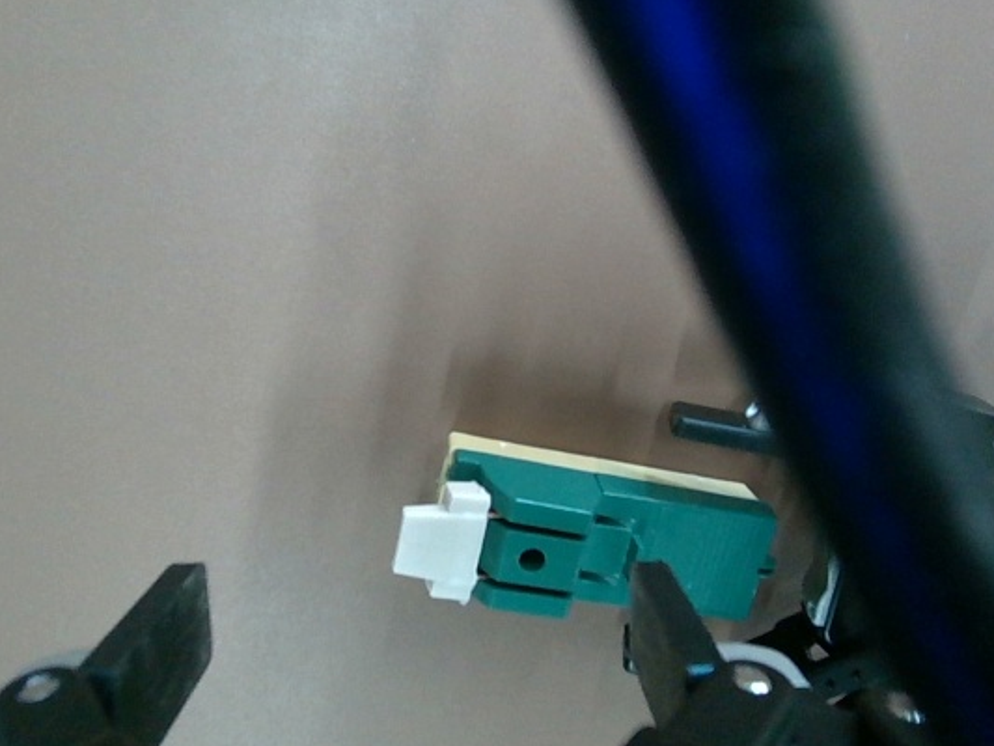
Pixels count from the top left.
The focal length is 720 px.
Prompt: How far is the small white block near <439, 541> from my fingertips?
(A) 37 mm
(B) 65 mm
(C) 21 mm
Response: (B)

